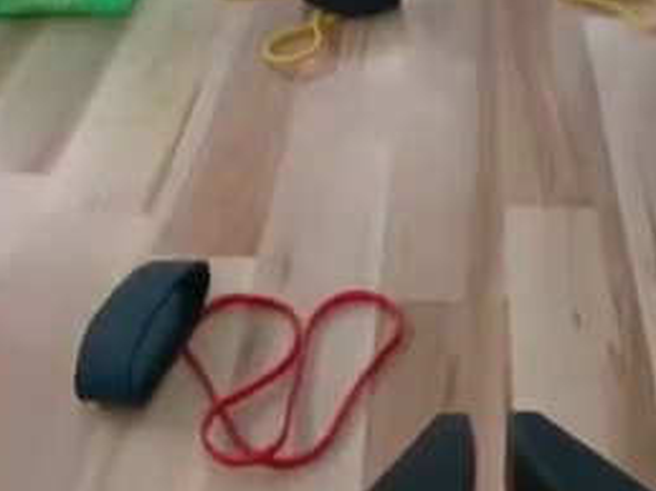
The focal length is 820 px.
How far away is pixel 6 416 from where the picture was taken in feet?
0.836

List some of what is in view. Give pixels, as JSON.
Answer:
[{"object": "red rubber band", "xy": [292, 370]}, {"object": "black band", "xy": [140, 330]}]

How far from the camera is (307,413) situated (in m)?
0.246

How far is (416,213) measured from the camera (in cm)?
30.7

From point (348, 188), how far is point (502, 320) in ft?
0.287

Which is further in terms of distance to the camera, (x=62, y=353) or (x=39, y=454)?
(x=62, y=353)

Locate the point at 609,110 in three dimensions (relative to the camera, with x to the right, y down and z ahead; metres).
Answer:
(0.121, -0.058, 0.346)

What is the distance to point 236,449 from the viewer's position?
238mm

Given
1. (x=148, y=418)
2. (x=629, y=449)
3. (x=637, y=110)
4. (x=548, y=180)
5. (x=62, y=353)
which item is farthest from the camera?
(x=637, y=110)

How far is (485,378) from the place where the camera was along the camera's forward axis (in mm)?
249

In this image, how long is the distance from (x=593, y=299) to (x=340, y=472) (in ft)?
0.343

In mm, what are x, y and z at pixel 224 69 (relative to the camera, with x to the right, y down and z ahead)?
(-46, -80, 390)

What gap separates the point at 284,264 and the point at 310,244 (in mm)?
13

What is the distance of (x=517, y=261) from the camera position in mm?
284

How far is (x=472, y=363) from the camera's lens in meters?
0.254

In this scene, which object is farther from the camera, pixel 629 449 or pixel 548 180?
pixel 548 180

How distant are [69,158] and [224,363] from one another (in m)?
0.132

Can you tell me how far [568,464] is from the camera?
0.274 ft
